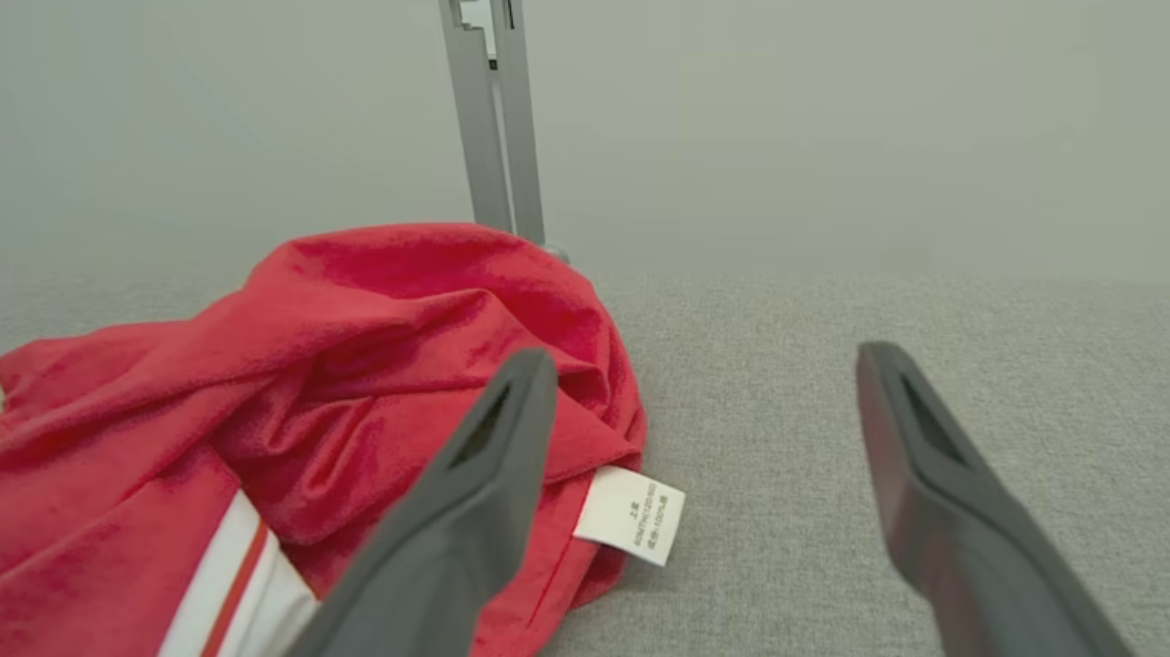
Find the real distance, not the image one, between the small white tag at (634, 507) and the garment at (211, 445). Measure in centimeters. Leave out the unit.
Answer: 12.8
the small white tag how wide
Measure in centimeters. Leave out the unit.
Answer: 3.0
